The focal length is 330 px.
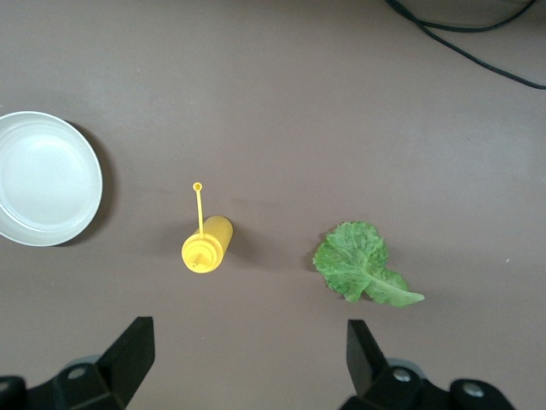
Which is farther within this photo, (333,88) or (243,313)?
(243,313)

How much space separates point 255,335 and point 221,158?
29.1 cm

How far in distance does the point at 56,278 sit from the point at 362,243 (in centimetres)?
49.1

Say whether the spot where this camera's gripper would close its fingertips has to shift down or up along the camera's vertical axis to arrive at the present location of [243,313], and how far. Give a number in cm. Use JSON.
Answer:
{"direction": "down", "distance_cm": 11.3}

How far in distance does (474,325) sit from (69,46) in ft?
2.513

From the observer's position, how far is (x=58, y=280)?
53.0 cm

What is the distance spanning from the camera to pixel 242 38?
0.481 metres

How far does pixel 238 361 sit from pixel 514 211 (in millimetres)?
505

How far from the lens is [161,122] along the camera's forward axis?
1.629 feet

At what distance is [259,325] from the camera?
53.8cm

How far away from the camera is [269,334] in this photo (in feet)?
1.773

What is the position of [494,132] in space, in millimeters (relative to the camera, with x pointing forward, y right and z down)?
(497, 333, -112)

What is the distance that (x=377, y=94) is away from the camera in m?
0.490

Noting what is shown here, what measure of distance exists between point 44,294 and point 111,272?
0.118 metres

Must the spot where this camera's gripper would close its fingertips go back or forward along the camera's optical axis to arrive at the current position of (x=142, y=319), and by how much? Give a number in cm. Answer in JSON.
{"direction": "back", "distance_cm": 2.0}

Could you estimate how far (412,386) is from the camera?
99 mm

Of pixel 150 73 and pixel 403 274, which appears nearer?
pixel 150 73

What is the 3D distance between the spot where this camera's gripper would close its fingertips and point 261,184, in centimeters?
35.7

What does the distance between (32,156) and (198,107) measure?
0.265 meters

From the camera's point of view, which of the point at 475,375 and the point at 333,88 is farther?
the point at 475,375

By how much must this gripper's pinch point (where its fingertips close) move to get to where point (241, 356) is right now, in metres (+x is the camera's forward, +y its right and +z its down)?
(0.382, -0.044, 0.189)

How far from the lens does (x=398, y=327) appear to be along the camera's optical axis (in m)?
0.538

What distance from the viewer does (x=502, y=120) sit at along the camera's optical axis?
49.5cm

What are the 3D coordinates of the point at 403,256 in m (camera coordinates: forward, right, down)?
(0.522, 0.203, 0.080)

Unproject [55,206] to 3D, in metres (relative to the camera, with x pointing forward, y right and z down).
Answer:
(0.510, -0.342, 0.000)
